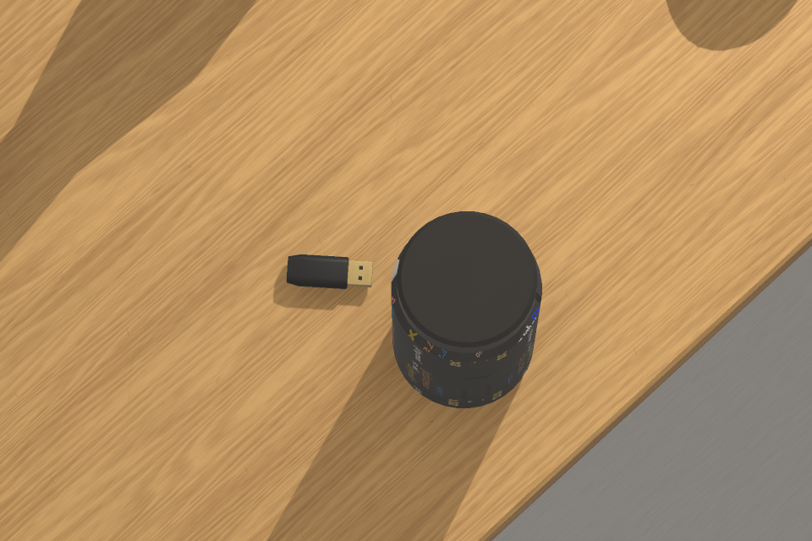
please estimate depth for the spot at (340,278)
Reply in plain English.
Measured from the camera, the spot at (340,278) is 1.6 m away.
please estimate depth for the USB stick at (328,271)
Reply in plain English.
Measured from the camera, the USB stick at (328,271) is 1.6 m away.
please estimate depth for the jar at (465,309)
Reply in plain English.
Measured from the camera, the jar at (465,309) is 1.5 m away.
please estimate depth for the spot at (694,174)
Reply in plain English.
Measured from the camera, the spot at (694,174) is 1.6 m away.
please estimate depth for the spot at (509,121)
Reply in plain English.
Measured from the camera, the spot at (509,121) is 1.6 m away.
please estimate depth for the spot at (393,527)
Reply in plain English.
Measured from the camera, the spot at (393,527) is 1.6 m away.
What's the camera depth reading for the spot at (496,494)? Reply in plain English.
Relative to the camera, the spot at (496,494) sits at a depth of 1.6 m.
What's the z-distance of the spot at (48,347) from the camera? Reply in plain English.
Along the camera's viewing axis, the spot at (48,347) is 1.6 m out.
